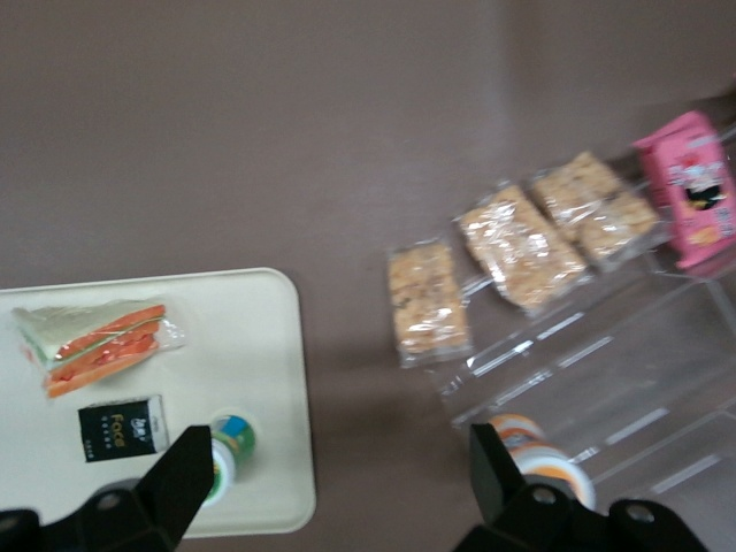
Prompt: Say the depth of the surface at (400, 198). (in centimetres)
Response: 44.1 cm

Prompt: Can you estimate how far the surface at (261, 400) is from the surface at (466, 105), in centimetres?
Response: 36.0 cm

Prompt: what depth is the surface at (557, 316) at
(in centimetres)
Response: 43.5 cm

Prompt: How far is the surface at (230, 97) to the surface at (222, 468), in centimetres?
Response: 35.3 cm

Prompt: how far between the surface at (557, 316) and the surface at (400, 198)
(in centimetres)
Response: 19.3 cm

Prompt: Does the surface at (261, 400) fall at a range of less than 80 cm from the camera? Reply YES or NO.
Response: YES

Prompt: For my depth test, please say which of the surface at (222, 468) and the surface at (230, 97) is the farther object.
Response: the surface at (230, 97)

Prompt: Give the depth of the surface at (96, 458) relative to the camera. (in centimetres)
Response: 42.8 cm

